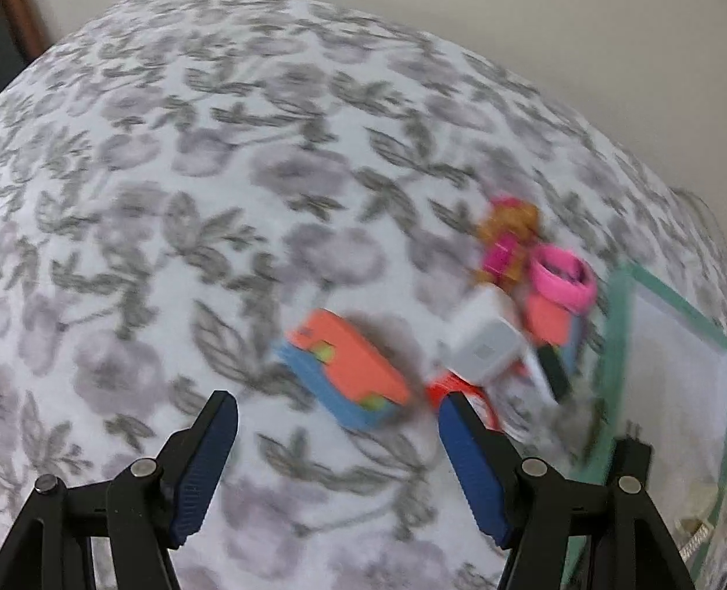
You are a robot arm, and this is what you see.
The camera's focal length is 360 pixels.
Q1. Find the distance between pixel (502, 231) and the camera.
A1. The depth is 8.6 inches.

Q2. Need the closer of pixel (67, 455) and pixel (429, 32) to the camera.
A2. Closer: pixel (67, 455)

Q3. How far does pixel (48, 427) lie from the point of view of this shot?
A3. That's 6.3 inches.

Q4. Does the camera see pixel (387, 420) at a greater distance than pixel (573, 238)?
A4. No.

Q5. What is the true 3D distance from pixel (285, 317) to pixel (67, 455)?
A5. Around 7.2 inches, point to point.

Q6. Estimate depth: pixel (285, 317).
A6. 8.3 inches or so.

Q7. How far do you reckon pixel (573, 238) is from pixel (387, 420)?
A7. Around 8.4 inches.

